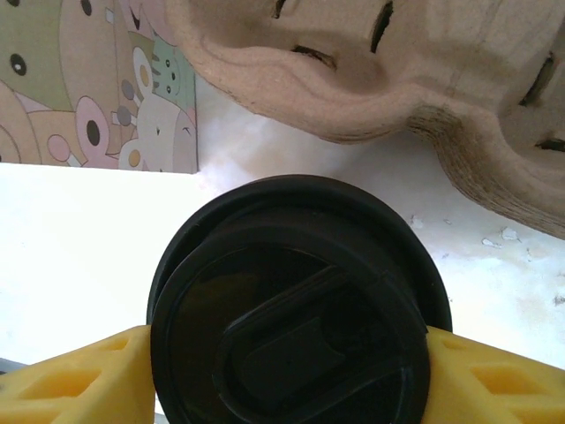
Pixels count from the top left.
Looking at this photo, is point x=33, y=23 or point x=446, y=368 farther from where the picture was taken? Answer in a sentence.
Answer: Comparing point x=446, y=368 and point x=33, y=23, the more distant object is point x=33, y=23.
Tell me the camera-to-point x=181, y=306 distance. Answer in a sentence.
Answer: From where the picture was taken, point x=181, y=306 is about 0.085 meters away.
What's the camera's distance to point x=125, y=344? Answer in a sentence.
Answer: Point x=125, y=344 lies at roughly 0.081 meters from the camera.
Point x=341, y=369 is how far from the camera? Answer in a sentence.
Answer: The z-distance from the camera to point x=341, y=369 is 0.081 meters.
